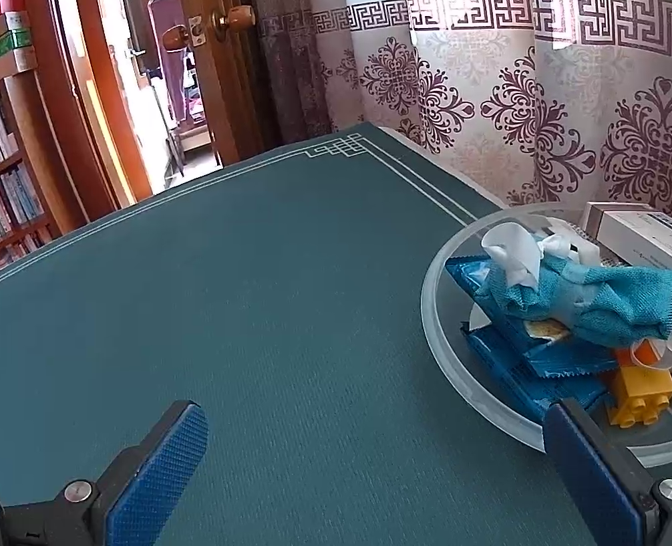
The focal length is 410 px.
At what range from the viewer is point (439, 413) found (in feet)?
0.71

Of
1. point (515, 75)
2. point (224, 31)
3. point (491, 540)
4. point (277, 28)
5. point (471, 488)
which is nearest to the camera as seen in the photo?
point (491, 540)

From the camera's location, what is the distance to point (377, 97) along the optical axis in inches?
27.14

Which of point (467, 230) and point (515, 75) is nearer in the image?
point (467, 230)

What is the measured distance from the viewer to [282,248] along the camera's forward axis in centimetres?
37.4

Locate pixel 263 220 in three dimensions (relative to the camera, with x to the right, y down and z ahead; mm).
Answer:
(-75, -53, 419)

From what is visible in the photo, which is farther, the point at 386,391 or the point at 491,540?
the point at 386,391

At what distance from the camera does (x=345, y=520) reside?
17.8 centimetres

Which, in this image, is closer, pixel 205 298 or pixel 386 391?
pixel 386 391

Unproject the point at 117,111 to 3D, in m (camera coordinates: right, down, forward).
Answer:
(-1.367, -0.988, 2.143)

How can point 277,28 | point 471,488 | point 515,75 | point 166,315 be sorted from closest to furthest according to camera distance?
point 471,488 < point 166,315 < point 515,75 < point 277,28

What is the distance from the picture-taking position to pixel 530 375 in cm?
19.5

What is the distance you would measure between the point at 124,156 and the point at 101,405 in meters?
2.46

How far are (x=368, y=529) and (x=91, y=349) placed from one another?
0.28 metres

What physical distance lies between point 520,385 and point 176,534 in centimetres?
20.5

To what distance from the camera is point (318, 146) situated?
21.82 inches

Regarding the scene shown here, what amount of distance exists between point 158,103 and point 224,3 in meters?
2.47

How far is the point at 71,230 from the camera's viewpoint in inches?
49.81

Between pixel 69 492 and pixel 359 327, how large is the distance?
0.745 feet

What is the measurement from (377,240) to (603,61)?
0.24 m

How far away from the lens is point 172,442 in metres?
0.09

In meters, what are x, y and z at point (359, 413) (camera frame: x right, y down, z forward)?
(0.012, 0.081, 0.227)

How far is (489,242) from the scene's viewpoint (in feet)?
0.58
